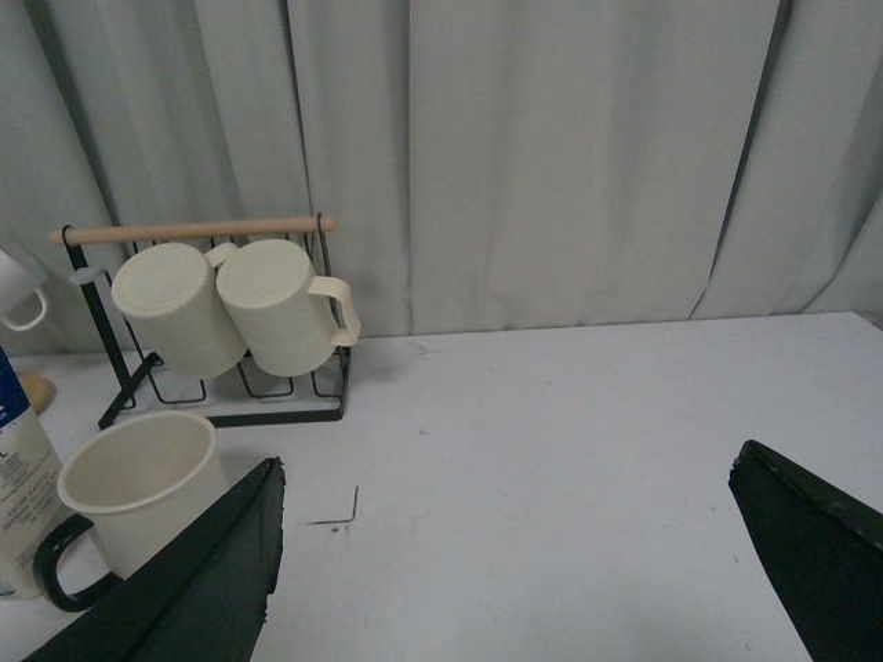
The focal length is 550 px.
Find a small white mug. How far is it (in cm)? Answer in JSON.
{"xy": [163, 290], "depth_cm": 40.7}
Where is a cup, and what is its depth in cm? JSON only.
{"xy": [148, 475], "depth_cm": 39.1}
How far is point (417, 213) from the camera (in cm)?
53.6
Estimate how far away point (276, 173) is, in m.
0.498
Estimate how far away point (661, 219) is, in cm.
56.6
